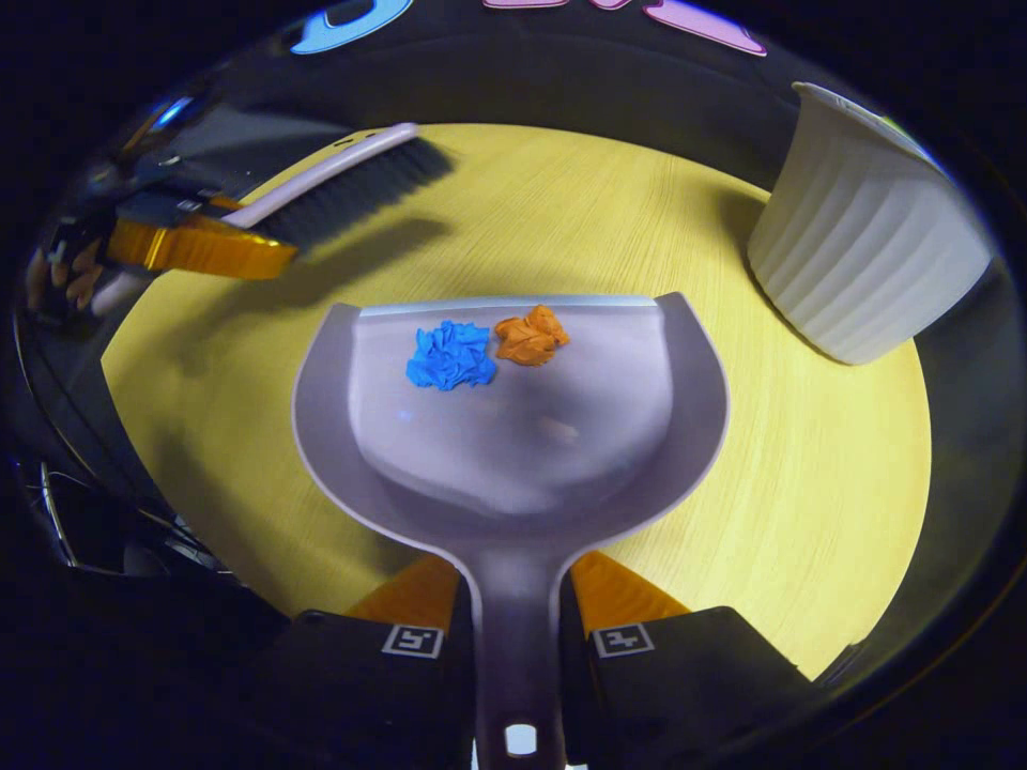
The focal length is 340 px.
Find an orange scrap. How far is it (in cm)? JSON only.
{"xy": [530, 335], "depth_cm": 16.1}
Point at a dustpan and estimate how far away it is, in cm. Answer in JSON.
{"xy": [514, 416], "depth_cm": 15.5}
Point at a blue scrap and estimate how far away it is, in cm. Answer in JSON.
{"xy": [453, 355], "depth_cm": 16.4}
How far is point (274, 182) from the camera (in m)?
0.324
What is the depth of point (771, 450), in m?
0.151
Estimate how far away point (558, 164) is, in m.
0.272
